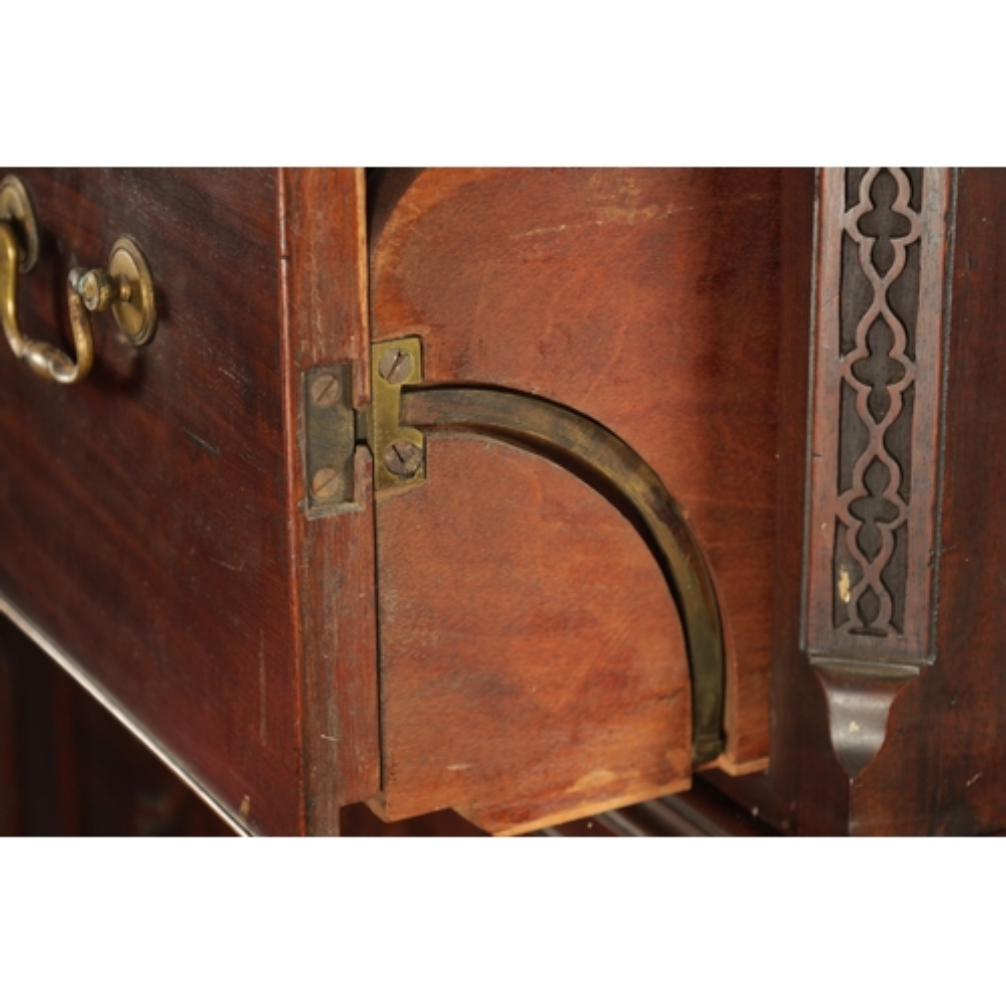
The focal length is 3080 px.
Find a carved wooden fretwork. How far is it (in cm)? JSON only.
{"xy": [878, 433], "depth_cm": 105.5}
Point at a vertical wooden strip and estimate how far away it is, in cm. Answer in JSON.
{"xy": [351, 532], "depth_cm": 101.8}
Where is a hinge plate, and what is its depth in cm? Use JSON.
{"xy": [387, 415], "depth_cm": 101.7}
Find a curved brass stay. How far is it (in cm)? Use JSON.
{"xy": [620, 489], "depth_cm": 108.5}
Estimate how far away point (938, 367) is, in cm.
104.4
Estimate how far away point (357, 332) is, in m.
0.996
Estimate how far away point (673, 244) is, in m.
1.055
